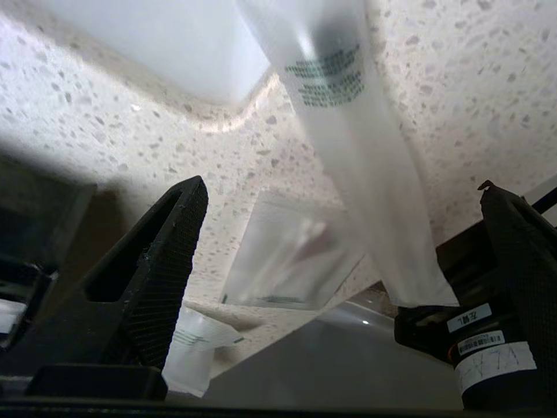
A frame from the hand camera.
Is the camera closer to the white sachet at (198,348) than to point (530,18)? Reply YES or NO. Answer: NO
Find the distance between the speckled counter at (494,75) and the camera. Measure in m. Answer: 0.13 meters
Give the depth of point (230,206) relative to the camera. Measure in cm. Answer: 19 centimeters
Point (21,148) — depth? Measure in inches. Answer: 7 inches
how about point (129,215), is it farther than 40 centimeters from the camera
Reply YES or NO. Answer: NO
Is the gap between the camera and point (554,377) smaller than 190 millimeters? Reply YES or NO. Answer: YES
